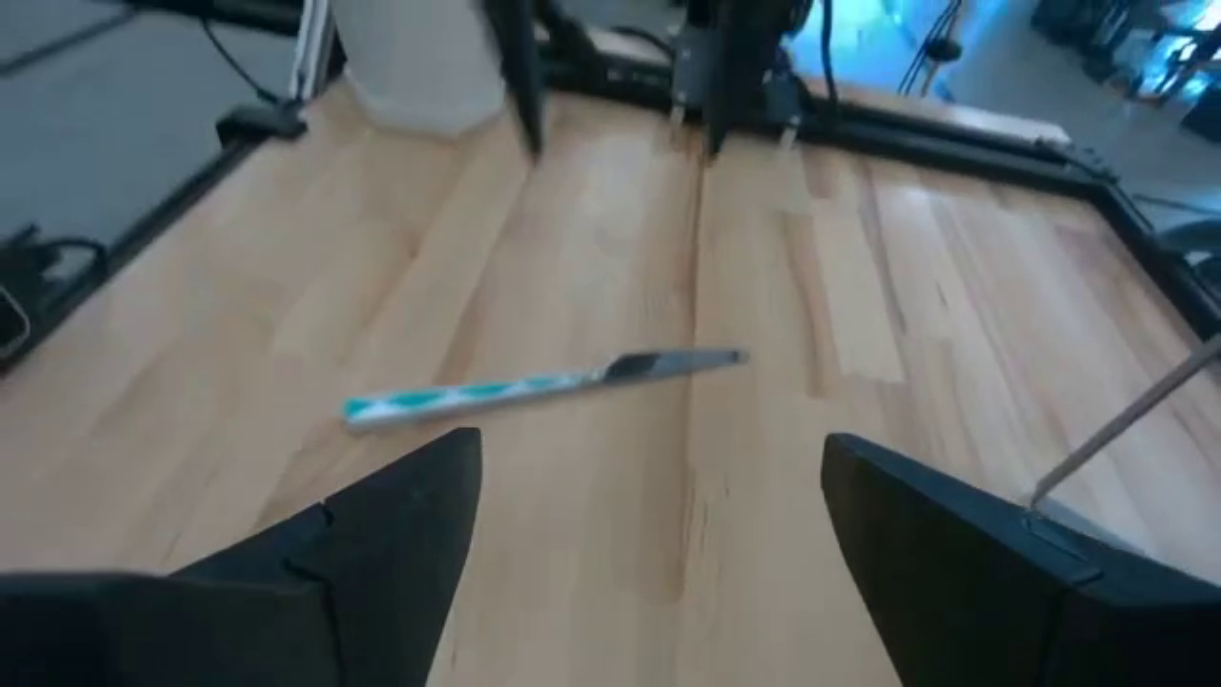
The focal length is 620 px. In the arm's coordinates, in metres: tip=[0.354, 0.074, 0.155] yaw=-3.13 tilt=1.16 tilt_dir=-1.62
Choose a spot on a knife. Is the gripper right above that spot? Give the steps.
Knife: pixel (544, 388)
Spot straight below the gripper: below the image
Error right in the image ≈ -0.021 m
Error up in the image ≈ 0.155 m
Image right, in the arm's axes = (cos(yaw), sin(yaw)) = (cos(-3.13), sin(-3.13)) = (-1.000, -0.012)
Image up, in the arm's axes = (-sin(yaw), cos(yaw)) = (0.012, -1.000)
Move = error right × image right + error up × image up = -0.021 × (-1.000, -0.012) + 0.155 × (0.012, -1.000) = (0.023, -0.155) m
Goal = tip + move = (0.354, 0.074) + (0.023, -0.155) = (0.377, -0.081) m
Distance to move = √(0.023² + (-0.155)²) = 0.157 m
Lined up (within 0.02 m)? 0.157 ≥ 0.02, so no
